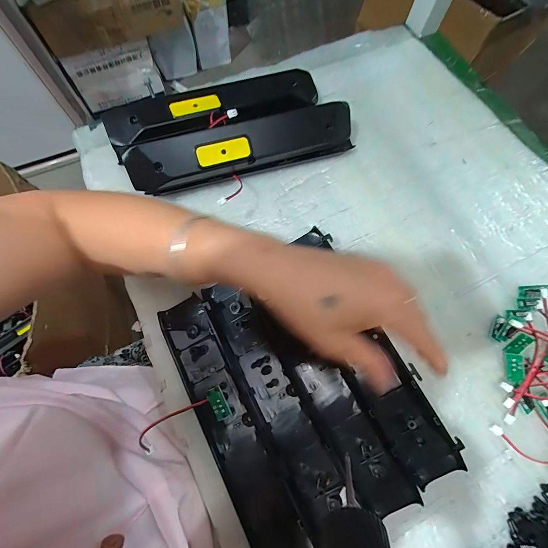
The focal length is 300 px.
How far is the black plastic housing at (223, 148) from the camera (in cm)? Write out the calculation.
Opposite edges: (128, 174), (350, 123)
Physical size ≈ 27.9 cm
Apparent size = sqrt((350 - 128)^2 + (174 - 123)^2) = 228 px
Depth = focal length * physical size / apparent size = 300 * 27.9 / 228 = 36.7 cm
